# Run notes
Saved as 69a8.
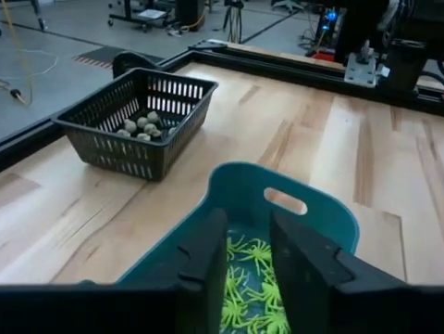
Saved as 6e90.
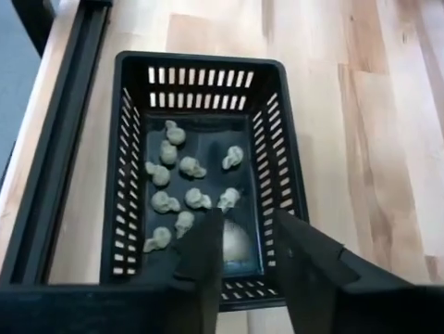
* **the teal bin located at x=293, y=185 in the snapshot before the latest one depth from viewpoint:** 20.8 centimeters
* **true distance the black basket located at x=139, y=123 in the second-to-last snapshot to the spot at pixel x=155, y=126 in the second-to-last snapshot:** 2.1 centimeters
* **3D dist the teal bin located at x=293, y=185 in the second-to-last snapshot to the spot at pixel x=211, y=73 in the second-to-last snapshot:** 38.0 centimeters
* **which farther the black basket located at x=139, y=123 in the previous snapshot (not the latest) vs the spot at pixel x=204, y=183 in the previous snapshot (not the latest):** the black basket located at x=139, y=123 in the previous snapshot (not the latest)
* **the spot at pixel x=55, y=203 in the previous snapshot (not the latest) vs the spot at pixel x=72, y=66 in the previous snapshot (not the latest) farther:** the spot at pixel x=72, y=66 in the previous snapshot (not the latest)
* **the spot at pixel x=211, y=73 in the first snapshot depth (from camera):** 53.7 centimeters
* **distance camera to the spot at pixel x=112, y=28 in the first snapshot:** 396.3 centimeters
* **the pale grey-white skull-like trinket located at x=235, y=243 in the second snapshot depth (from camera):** 21.0 centimeters
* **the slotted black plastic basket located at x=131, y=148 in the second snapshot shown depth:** 19.9 centimeters
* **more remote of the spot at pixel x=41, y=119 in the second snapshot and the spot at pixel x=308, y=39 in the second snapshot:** the spot at pixel x=308, y=39 in the second snapshot
